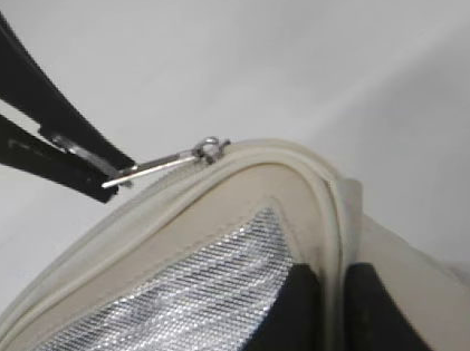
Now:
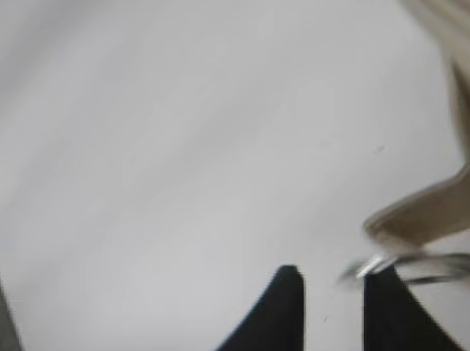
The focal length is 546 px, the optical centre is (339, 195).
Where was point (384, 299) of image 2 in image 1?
on the gripper
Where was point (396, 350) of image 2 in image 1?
on the gripper
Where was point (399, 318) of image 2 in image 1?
on the gripper
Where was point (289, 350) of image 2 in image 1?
on the gripper
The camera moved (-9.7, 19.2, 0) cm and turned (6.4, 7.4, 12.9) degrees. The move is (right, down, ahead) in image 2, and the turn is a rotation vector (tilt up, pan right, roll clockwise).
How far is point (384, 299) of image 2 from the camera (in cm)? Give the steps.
Match in image 1: it moves with the camera, so can't triangulate
Estimated depth: about 10.0 cm
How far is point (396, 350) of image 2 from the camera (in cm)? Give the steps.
Match in image 1: it moves with the camera, so can't triangulate
Estimated depth: about 8.4 cm
